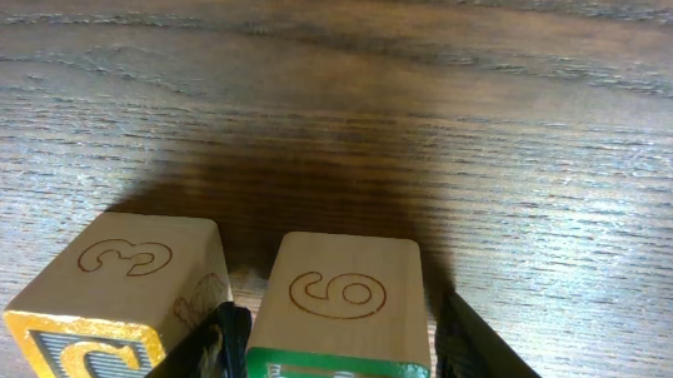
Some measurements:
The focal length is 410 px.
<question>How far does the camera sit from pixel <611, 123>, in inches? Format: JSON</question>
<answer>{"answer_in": 2.8}</answer>
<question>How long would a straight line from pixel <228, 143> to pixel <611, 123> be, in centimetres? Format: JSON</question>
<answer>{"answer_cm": 7.2}</answer>
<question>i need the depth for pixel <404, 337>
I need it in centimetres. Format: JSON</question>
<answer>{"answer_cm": 6.8}</answer>
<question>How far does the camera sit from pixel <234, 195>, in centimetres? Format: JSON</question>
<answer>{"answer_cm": 8.9}</answer>
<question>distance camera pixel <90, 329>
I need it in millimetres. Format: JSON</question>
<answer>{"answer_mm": 70}</answer>
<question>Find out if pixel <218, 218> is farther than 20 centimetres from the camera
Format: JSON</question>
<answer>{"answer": false}</answer>
